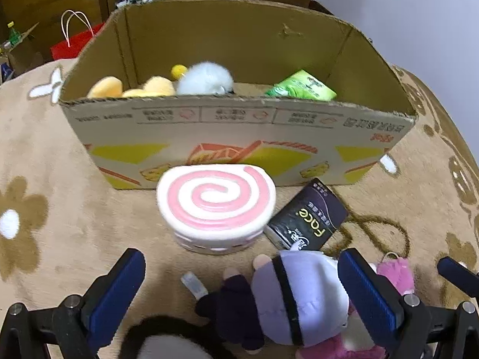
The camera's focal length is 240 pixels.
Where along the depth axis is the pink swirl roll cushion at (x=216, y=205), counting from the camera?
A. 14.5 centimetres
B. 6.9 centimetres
A. 14.5 centimetres

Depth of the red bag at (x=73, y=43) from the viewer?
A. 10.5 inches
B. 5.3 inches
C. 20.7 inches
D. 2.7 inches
C. 20.7 inches

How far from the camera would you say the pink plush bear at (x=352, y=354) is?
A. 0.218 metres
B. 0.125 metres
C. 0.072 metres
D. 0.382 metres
B. 0.125 metres

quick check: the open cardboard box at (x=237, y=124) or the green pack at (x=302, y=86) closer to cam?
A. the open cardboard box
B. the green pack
A. the open cardboard box

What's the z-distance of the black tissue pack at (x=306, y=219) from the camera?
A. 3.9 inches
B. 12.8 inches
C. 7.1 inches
C. 7.1 inches

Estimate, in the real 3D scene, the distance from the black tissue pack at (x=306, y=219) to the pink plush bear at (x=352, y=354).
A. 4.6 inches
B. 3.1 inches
A. 4.6 inches

